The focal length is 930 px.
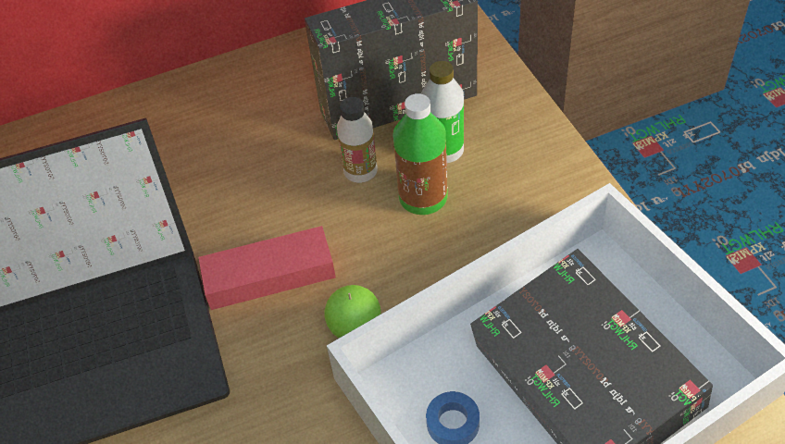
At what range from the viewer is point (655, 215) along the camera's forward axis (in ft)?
7.41

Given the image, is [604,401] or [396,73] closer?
[604,401]

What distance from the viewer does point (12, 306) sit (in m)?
1.15

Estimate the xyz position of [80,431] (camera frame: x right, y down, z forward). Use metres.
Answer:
(-0.349, 0.234, 1.045)

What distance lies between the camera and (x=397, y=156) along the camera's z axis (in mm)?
1158

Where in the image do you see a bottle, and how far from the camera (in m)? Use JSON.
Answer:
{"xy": [447, 105], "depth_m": 1.194}

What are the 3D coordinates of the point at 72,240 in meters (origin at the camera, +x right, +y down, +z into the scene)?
(-0.388, 0.023, 1.133)

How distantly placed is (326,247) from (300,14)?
0.46 metres

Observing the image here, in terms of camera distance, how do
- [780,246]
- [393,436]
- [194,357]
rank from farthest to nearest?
1. [780,246]
2. [194,357]
3. [393,436]

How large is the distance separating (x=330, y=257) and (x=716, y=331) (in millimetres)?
460

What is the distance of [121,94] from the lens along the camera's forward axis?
1.40m

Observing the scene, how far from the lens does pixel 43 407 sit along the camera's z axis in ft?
3.50

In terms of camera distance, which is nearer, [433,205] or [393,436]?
[393,436]

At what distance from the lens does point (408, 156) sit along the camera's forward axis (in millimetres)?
1138

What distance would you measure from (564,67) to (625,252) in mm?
1120

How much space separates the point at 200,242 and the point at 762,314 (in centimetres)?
137.9

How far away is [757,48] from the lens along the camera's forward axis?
2.60 meters

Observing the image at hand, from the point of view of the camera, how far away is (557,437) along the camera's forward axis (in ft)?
3.23
